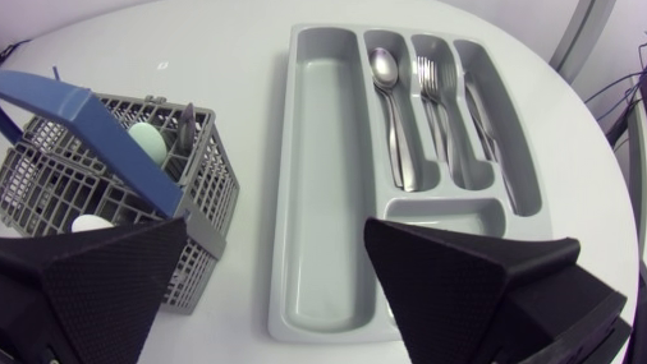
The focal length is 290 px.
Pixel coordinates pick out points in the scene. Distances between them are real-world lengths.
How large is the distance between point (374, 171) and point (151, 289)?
215 mm

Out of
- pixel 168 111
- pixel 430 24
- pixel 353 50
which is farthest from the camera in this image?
pixel 430 24

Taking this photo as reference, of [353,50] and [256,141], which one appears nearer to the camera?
[256,141]

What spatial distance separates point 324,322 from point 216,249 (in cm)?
11.4

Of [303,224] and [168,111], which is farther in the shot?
[303,224]

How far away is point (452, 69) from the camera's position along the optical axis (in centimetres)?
33.8

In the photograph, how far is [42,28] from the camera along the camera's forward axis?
0.466m

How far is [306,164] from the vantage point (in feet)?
1.014

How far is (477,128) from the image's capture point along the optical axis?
1.105 feet

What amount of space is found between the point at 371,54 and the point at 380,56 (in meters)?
0.013

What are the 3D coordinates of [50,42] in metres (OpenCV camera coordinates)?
(-0.726, -0.362, 0.451)

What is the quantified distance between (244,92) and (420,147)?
22.9 cm

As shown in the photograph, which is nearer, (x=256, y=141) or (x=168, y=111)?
(x=168, y=111)

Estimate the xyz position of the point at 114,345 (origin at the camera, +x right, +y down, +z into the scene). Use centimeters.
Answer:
(-4.9, 4.3, 5.0)

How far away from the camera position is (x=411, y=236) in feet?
0.257

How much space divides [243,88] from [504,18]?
0.693m

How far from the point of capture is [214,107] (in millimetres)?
344

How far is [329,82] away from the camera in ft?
1.208

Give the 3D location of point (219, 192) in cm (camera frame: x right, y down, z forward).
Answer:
(-8.5, 0.9, 23.0)

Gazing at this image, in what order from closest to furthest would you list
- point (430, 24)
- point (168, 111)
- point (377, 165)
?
point (168, 111)
point (377, 165)
point (430, 24)

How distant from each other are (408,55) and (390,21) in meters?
0.172

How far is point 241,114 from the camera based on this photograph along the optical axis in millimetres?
341

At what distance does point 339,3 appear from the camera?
1.549 ft
